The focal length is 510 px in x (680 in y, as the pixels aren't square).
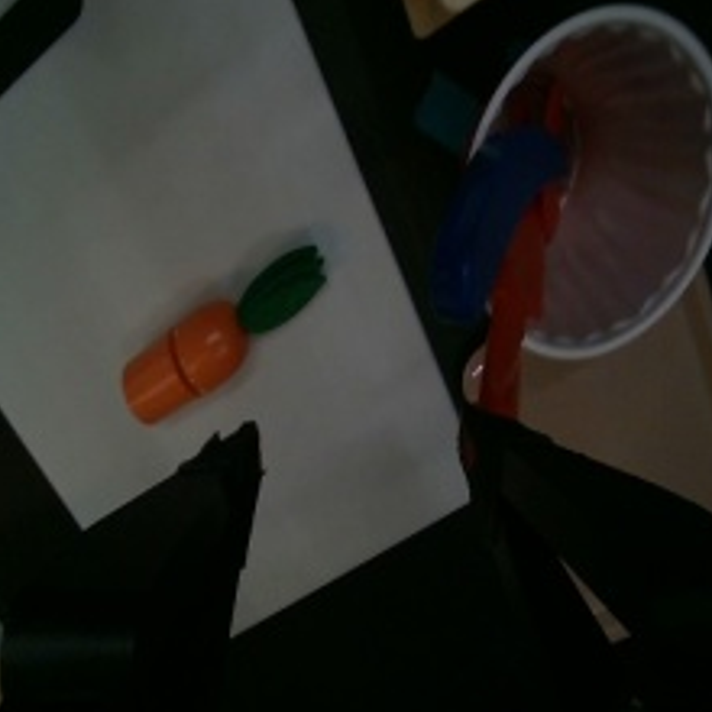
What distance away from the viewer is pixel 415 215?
11.53 inches

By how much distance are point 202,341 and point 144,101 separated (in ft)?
0.326

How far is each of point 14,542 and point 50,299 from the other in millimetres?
141

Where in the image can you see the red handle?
(525, 276)

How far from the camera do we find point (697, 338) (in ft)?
1.057

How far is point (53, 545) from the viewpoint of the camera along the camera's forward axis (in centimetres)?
34.0

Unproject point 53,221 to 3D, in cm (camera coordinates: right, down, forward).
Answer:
(-17.1, -5.7, 28.1)

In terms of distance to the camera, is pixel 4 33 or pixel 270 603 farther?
pixel 270 603

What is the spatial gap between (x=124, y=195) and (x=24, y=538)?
0.199 metres

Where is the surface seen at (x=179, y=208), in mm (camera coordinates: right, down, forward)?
(-99, -62, 283)

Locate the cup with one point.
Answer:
(642, 211)

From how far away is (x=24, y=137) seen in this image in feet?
0.879

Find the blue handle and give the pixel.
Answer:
[506,192]

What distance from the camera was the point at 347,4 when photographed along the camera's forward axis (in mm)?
262

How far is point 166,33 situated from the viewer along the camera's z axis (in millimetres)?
260

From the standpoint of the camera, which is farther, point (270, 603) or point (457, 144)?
point (270, 603)

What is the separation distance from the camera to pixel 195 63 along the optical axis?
0.871ft

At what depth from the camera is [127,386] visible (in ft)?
0.948
